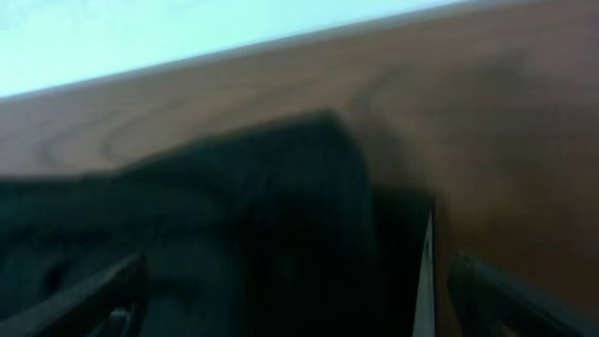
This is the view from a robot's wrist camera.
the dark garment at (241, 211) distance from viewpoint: 20.4 centimetres.
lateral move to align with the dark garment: 3.7 centimetres left.
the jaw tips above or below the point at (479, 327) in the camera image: Above.
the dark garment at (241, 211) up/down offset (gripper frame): 4.0 centimetres down.
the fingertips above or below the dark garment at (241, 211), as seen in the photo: Below.
